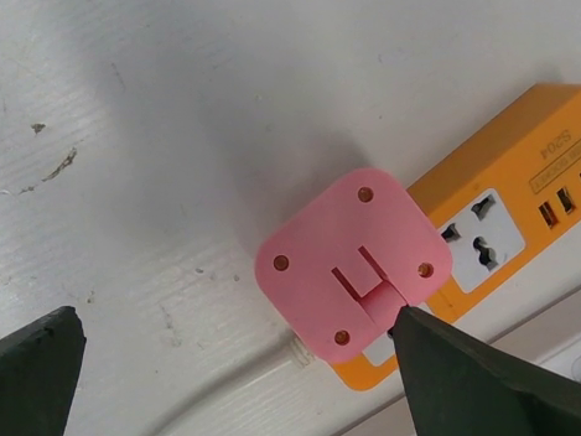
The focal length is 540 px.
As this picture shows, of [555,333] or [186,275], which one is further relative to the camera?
[555,333]

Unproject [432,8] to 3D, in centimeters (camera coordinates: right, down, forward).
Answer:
(5.8, -8.7, 23.3)

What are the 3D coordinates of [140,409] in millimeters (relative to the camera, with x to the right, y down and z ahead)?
(-69, 88, 235)

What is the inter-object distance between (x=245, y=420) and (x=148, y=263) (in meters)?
0.093

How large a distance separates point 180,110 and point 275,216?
0.060 m

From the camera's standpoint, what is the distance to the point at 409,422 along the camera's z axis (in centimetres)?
25.4

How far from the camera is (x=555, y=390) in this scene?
0.089 m

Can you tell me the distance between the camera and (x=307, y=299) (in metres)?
0.198

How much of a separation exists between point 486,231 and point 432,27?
0.288ft

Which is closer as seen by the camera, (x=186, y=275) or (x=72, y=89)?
(x=72, y=89)

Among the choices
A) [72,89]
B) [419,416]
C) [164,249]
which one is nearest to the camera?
[419,416]

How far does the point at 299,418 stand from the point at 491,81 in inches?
7.09

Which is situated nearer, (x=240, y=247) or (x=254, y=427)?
(x=240, y=247)

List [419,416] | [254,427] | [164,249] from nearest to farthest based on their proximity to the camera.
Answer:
[419,416]
[164,249]
[254,427]

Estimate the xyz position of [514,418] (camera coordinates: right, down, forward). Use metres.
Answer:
(0.036, 0.032, 0.086)

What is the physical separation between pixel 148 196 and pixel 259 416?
0.394 feet

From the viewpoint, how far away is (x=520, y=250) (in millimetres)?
234

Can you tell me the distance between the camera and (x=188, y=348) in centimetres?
23.5

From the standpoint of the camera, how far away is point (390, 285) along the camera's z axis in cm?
20.2

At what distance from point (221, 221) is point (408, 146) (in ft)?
0.292

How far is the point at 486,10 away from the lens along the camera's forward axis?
0.787ft

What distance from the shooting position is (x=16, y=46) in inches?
7.46

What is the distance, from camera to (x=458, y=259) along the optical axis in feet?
0.744
